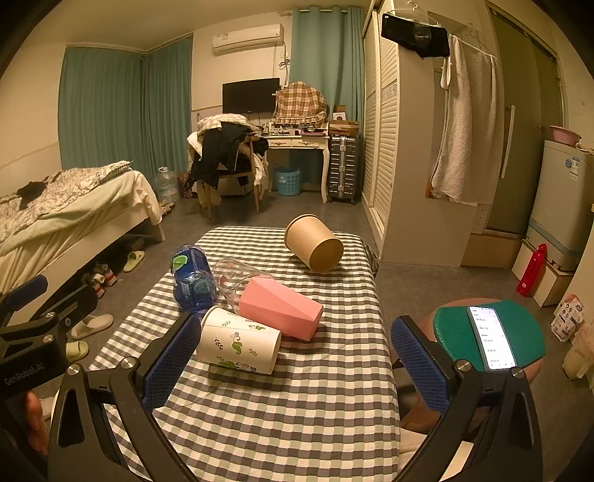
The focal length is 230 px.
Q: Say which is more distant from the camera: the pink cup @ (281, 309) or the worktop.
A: The pink cup.
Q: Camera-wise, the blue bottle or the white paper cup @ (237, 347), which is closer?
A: The white paper cup.
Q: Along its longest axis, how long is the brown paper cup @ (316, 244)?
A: Approximately 119 mm.
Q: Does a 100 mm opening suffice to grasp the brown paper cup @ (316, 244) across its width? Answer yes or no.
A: Yes.
